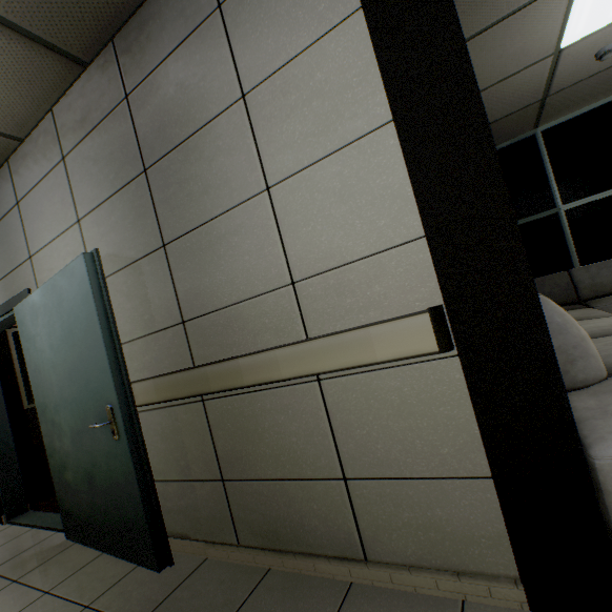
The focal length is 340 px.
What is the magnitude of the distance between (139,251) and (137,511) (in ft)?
5.39

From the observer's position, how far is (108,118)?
2245 mm

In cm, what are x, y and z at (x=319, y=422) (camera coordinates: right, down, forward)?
(6, 57, 163)

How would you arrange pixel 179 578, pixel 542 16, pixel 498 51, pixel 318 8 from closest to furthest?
pixel 318 8, pixel 179 578, pixel 542 16, pixel 498 51

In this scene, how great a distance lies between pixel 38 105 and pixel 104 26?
87cm

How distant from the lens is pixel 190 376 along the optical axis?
1979 mm

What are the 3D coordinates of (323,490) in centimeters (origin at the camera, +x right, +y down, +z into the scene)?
(9, 92, 165)

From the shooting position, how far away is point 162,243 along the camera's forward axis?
2082mm

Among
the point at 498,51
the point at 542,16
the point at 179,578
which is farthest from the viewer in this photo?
the point at 498,51

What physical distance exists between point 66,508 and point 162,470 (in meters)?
1.22

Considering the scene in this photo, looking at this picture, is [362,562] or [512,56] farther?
[512,56]

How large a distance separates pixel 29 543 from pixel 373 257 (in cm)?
392

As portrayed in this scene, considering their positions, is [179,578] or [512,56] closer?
[179,578]

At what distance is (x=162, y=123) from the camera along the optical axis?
201cm

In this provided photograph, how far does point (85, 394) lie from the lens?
7.51 feet

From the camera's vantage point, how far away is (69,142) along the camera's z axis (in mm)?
2478

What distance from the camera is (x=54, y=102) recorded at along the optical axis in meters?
2.48

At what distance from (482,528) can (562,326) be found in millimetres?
1049

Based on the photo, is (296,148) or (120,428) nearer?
(296,148)

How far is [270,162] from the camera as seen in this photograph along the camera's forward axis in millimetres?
1673

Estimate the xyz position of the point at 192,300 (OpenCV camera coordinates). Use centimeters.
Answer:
(-67, -3, 199)

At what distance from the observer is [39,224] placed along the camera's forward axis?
2.77 meters

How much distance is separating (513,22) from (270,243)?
3087 mm
